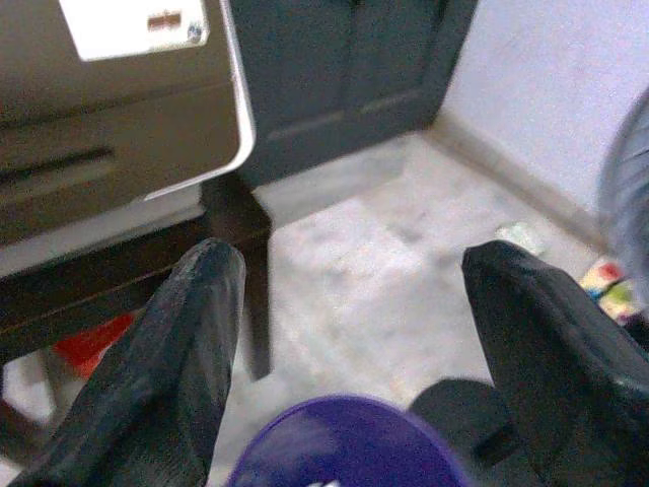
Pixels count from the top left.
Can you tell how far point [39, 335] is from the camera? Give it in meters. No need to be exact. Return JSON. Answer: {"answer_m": 0.39}
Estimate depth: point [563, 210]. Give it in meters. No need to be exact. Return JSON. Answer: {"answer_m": 1.12}
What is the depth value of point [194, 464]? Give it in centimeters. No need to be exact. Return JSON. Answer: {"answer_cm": 7}
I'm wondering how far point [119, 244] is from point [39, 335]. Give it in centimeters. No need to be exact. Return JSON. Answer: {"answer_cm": 11}
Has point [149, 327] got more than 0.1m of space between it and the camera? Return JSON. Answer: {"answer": false}
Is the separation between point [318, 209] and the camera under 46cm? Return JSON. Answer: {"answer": false}
